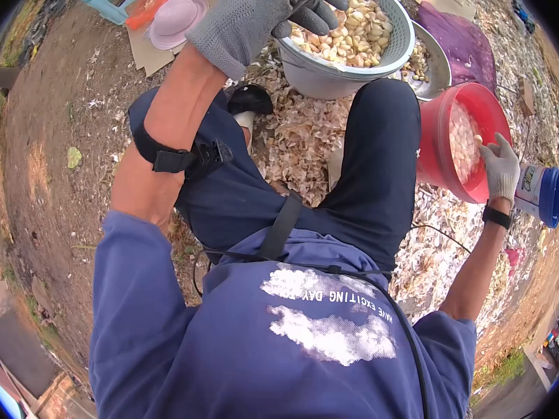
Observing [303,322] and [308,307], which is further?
[308,307]

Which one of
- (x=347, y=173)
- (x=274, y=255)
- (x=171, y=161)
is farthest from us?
(x=347, y=173)

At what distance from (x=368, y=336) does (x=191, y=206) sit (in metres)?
0.30

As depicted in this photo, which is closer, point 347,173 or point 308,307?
point 308,307

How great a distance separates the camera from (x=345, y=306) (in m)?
0.21

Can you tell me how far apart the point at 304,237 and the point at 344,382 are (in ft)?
0.81

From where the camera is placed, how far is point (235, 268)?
0.25 meters

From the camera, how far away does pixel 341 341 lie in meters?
0.19

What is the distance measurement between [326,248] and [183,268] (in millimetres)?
806

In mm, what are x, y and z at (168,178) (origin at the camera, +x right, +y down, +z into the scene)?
(-118, -34, 207)

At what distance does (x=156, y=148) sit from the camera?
0.17 meters

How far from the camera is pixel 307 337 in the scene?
186mm

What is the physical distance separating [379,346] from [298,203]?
28.7cm

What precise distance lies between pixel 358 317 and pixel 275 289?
98 mm

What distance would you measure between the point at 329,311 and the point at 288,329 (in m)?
0.06

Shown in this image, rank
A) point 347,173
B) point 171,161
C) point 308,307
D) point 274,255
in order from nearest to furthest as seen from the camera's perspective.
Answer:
point 171,161 → point 308,307 → point 274,255 → point 347,173

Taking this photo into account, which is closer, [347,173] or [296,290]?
[296,290]

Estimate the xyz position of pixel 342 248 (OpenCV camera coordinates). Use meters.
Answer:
(0.104, 0.064, 0.340)

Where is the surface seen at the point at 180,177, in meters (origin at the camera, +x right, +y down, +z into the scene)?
(-0.113, -0.036, 0.226)

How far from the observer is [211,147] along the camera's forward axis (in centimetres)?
23.9

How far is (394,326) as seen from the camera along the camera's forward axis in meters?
0.21

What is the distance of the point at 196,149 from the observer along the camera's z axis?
0.22 m

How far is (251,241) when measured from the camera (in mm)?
362
